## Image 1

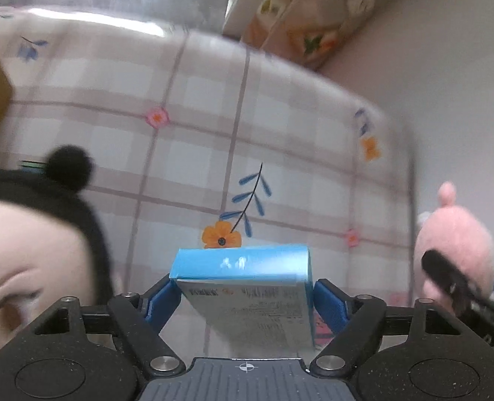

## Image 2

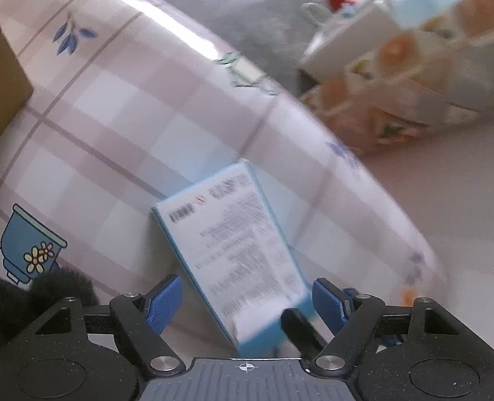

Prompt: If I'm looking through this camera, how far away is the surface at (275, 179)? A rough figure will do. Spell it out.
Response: twenty-one centimetres

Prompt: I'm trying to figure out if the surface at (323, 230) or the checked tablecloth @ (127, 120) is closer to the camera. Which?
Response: the checked tablecloth @ (127, 120)

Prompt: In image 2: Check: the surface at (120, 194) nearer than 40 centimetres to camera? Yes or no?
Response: yes

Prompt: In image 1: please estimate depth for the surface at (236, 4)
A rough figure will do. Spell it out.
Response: sixty-five centimetres

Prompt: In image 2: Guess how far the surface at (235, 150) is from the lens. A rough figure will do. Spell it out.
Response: twenty centimetres

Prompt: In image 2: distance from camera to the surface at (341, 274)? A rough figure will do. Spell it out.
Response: twenty-two centimetres

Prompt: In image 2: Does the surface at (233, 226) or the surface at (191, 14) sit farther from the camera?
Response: the surface at (191, 14)

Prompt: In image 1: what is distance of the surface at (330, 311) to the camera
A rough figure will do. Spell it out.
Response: eleven centimetres

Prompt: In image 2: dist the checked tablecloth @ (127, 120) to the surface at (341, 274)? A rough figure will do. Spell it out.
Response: twenty-one centimetres

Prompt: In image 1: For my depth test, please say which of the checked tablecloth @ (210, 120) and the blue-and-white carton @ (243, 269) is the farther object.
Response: the checked tablecloth

